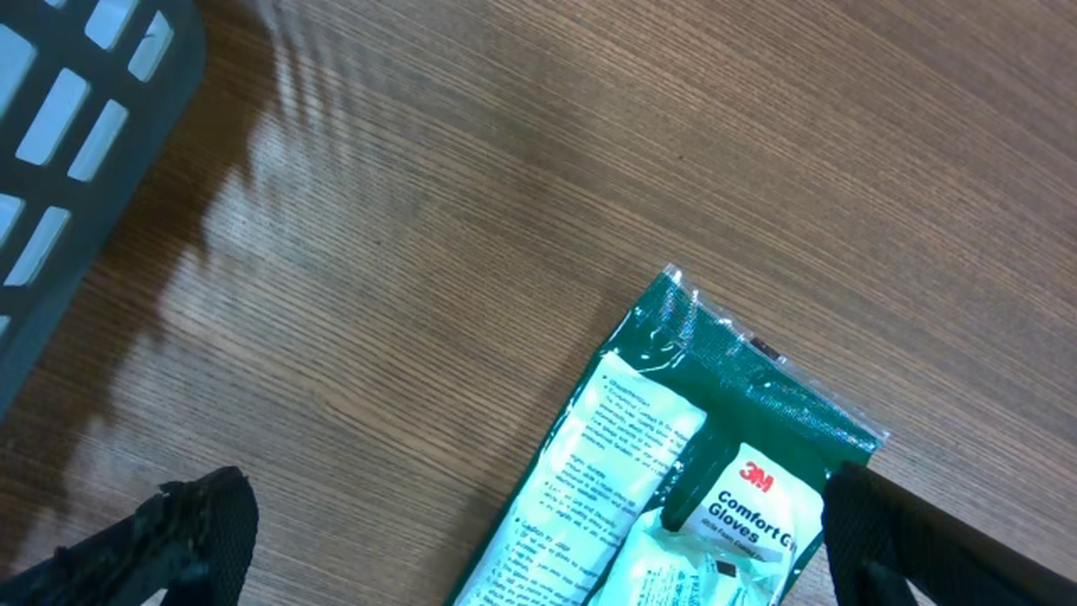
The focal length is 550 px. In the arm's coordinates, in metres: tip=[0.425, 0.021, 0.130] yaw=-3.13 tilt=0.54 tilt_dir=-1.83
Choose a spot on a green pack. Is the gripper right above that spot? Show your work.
Green pack: at (707, 457)
Where the gripper would land: (486, 402)
Offset right in the picture ≈ 0.095 m
Offset up in the picture ≈ -0.023 m
Picture right, in the arm's axes = (cos(yaw), sin(yaw)) = (cos(-3.13), sin(-3.13)) = (-1.000, -0.012)
Picture up, in the arm's axes = (-sin(yaw), cos(yaw)) = (0.012, -1.000)
Move = offset right * picture right + offset up * picture up = 0.095 * (-1.000, -0.012) + (-0.023) * (0.012, -1.000) = (-0.095, 0.022) m
Goal = tip + move = (0.425, 0.021) + (-0.095, 0.022) = (0.330, 0.043) m
Distance to move = sqrt((-0.095)^2 + 0.022^2) = 0.098 m
Lined up (within 0.02 m)? 0.098 >= 0.02, so no
